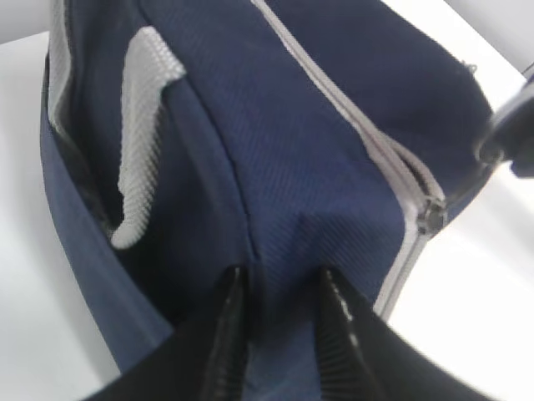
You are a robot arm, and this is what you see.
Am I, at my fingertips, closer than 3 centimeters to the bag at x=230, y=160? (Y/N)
N
